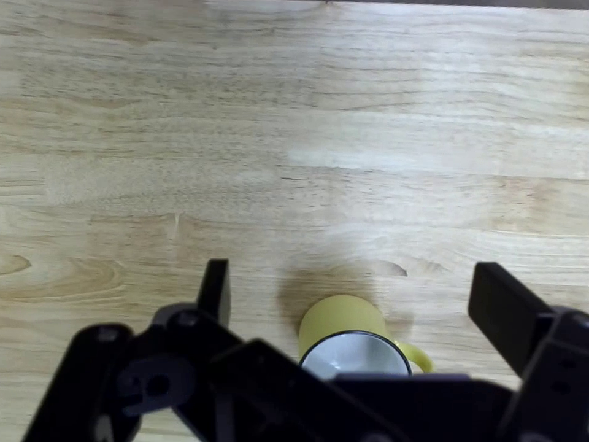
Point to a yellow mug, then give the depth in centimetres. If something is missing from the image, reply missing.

(342, 321), 37.8 cm

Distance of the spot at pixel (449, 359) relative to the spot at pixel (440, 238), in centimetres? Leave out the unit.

13.0

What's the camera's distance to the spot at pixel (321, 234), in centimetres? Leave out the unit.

42.9

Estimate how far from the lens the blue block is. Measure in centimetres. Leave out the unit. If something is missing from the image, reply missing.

missing

